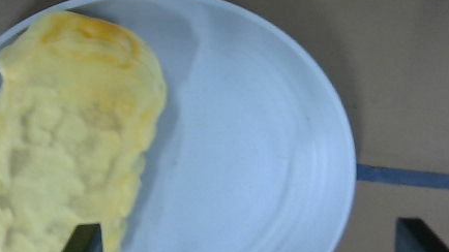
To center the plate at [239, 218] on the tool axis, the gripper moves 0.4 cm right and 4.0 cm down.
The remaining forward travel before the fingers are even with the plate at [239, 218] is 9.6 cm.
